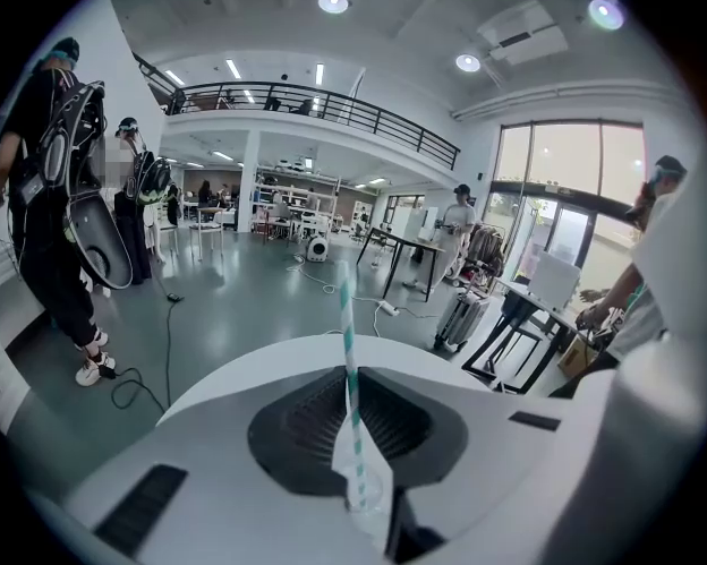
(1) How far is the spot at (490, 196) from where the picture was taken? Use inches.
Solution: 138.6 inches
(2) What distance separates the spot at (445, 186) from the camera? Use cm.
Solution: 436.6 centimetres
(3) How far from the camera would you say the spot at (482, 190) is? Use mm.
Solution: 3543 millimetres
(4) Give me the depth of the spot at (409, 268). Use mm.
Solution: 3959 millimetres
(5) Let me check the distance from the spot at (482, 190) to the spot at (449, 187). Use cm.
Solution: 106.3 centimetres
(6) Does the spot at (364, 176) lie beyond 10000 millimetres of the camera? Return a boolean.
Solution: false
